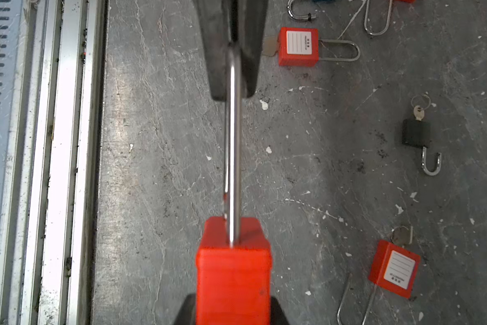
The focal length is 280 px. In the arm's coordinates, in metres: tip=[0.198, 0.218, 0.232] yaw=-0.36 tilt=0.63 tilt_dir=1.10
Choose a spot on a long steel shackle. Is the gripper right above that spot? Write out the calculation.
Long steel shackle: pixel (232, 158)
Where the gripper would land: (228, 309)
Offset right in the image: about 0.000 m
Offset up in the image: about 0.045 m
Image right, in the arm's axes = (cos(yaw), sin(yaw)) = (cos(-0.36), sin(-0.36)) = (0.936, -0.352)
Image up, in the arm's axes = (-sin(yaw), cos(yaw)) = (0.352, 0.936)
Move = offset right * image right + offset up * image up = 0.000 * (0.936, -0.352) + 0.045 * (0.352, 0.936) = (0.016, 0.042) m
Target = tip + move = (0.198, 0.218) + (0.016, 0.042) = (0.214, 0.260) m
Length of the move = sqrt(0.016^2 + 0.042^2) = 0.045 m
Lined up (within 0.02 m)? 0.045 >= 0.02, so no
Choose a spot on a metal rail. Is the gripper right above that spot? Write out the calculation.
Metal rail: pixel (57, 158)
Where the gripper would land: (228, 309)
Offset right in the image: about -0.176 m
Offset up in the image: about 0.076 m
Image right, in the arm's axes = (cos(yaw), sin(yaw)) = (cos(-0.36), sin(-0.36)) = (0.936, -0.352)
Image up, in the arm's axes = (-sin(yaw), cos(yaw)) = (0.352, 0.936)
Move = offset right * image right + offset up * image up = -0.176 * (0.936, -0.352) + 0.076 * (0.352, 0.936) = (-0.138, 0.133) m
Target = tip + move = (0.198, 0.218) + (-0.138, 0.133) = (0.060, 0.351) m
Length of the move = sqrt((-0.138)^2 + 0.133^2) = 0.192 m
Lined up (within 0.02 m)? 0.192 >= 0.02, so no
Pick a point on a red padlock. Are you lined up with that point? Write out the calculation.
Red padlock: pixel (233, 266)
Where the gripper would land: (228, 309)
Offset right in the image: about 0.000 m
Offset up in the image: about 0.017 m
Image right, in the arm's axes = (cos(yaw), sin(yaw)) = (cos(-0.36), sin(-0.36)) = (0.936, -0.352)
Image up, in the arm's axes = (-sin(yaw), cos(yaw)) = (0.352, 0.936)
Move = offset right * image right + offset up * image up = 0.000 * (0.936, -0.352) + 0.017 * (0.352, 0.936) = (0.006, 0.016) m
Target = tip + move = (0.198, 0.218) + (0.006, 0.016) = (0.204, 0.234) m
Length of the move = sqrt(0.006^2 + 0.016^2) = 0.017 m
Lined up (within 0.02 m)? 0.017 < 0.02, so yes
